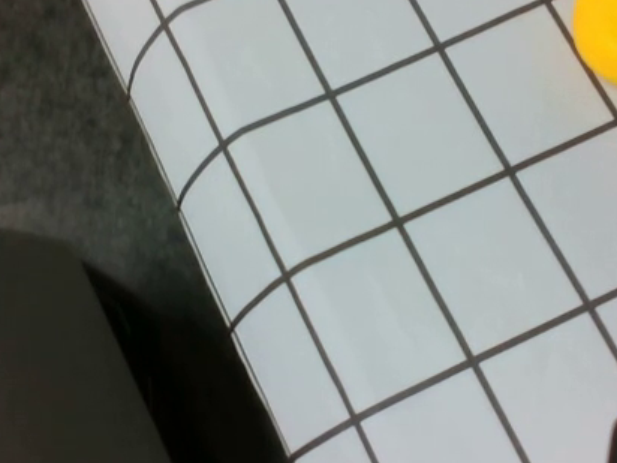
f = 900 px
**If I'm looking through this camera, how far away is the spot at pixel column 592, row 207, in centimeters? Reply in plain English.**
Close to 35.2 cm.

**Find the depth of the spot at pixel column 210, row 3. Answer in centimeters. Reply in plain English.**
About 37.3 cm from the camera.

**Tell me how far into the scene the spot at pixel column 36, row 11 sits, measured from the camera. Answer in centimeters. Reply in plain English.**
89.9 cm, roughly.

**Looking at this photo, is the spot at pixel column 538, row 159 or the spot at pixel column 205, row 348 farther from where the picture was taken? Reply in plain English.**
The spot at pixel column 205, row 348, by depth.

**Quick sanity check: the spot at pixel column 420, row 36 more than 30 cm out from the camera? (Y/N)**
Y

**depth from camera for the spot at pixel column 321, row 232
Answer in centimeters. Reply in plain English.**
About 34.7 cm.

